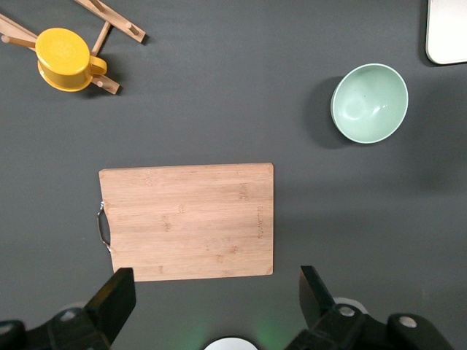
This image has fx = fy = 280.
From the wrist camera, does the wooden cutting board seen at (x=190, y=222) show up left or right of the gripper?
left

How much should the claw move across and up or down to aim at the yellow cup (cm)?
23.2 centimetres to the left and 20.2 centimetres up

What is the projected distance from the fingertips to the yellow cup along the approach direction (cm)?
25.7 centimetres

Along the approach direction, how far must the gripper still advance to reach the wooden cutting board (cm)?
39.7 centimetres

